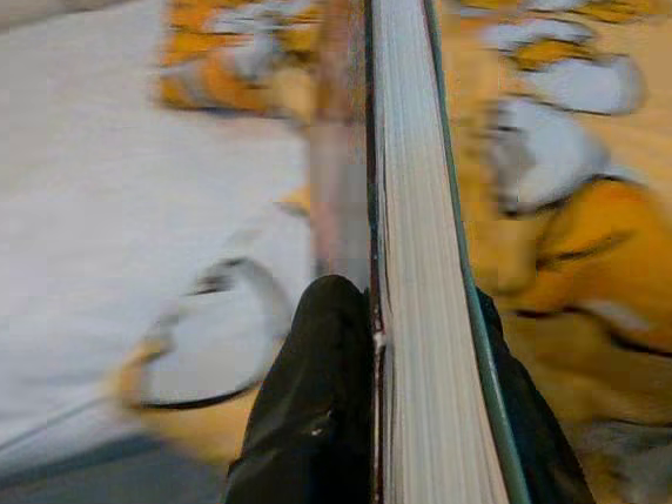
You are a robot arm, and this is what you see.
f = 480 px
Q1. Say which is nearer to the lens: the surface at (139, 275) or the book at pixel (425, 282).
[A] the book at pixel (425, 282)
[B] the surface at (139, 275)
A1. [A]

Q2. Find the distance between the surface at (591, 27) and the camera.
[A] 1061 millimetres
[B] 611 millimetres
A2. [B]

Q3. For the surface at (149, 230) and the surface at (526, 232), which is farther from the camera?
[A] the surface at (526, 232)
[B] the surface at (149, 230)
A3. [B]

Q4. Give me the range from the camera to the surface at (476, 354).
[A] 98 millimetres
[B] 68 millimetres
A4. [B]

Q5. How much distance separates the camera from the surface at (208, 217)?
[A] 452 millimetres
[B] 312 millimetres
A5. [A]

